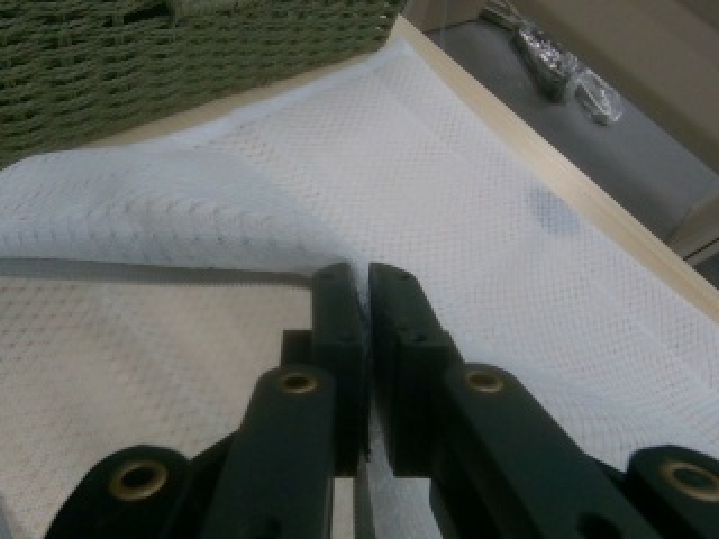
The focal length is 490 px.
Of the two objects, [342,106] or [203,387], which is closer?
[203,387]

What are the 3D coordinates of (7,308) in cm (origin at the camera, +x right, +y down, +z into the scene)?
(-16.0, 1.8, 20.7)

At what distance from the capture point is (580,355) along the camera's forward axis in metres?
0.327

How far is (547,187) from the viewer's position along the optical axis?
16.08 inches

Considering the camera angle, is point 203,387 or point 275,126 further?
point 275,126

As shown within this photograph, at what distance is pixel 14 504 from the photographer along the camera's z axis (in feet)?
0.572

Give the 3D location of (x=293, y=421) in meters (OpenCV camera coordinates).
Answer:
(-0.009, 0.019, 0.062)

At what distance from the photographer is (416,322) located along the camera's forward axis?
8.6cm

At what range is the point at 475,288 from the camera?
12.77 inches

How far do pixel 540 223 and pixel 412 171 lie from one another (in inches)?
4.20

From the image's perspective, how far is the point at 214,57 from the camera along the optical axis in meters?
0.296

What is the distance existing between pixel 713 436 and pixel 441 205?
0.223 meters

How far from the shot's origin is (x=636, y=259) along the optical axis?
0.403 meters

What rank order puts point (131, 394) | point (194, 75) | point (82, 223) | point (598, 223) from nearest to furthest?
1. point (82, 223)
2. point (131, 394)
3. point (194, 75)
4. point (598, 223)

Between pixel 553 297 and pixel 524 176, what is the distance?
0.111 metres

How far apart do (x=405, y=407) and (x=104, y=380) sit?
18.0 centimetres

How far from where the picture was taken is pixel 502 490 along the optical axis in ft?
0.176
